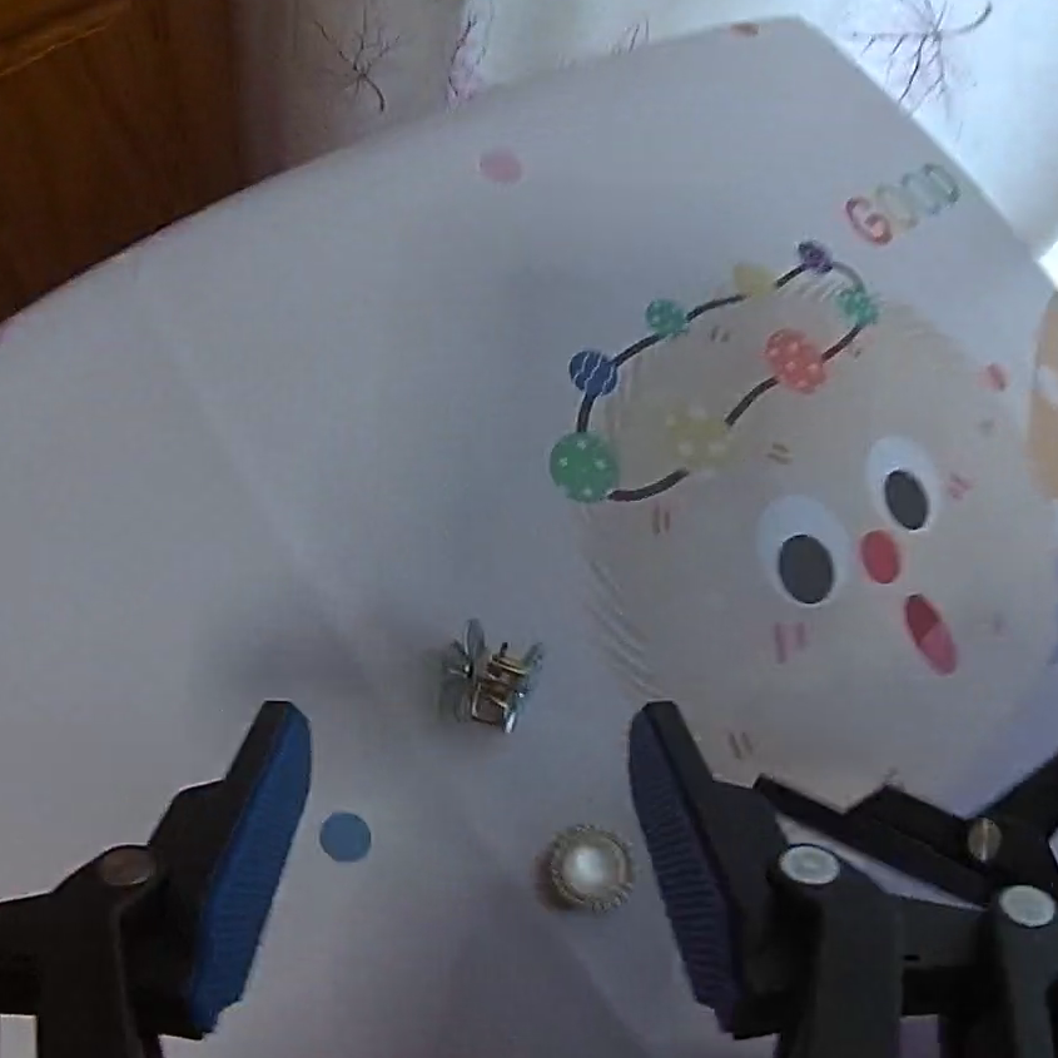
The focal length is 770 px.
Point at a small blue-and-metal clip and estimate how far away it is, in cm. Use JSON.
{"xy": [488, 681], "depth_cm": 16.9}
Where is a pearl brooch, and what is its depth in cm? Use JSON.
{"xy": [590, 868], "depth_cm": 16.3}
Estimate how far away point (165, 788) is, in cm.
15.3
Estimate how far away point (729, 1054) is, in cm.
15.1
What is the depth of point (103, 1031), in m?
0.051
